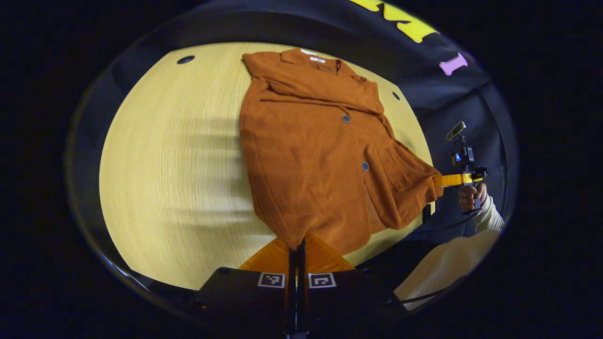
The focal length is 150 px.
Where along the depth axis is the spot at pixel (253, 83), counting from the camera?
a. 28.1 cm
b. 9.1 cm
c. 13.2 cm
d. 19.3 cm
a.
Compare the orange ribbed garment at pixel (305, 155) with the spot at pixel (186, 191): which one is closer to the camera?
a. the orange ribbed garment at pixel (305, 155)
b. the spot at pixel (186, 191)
b.
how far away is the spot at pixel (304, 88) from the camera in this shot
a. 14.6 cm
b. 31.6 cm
b.
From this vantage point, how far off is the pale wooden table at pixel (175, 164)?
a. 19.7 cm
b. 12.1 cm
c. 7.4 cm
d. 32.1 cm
a.
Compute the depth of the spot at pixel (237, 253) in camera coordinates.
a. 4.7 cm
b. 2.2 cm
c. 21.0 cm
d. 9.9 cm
c.
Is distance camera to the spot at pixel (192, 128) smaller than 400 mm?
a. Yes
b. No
a.
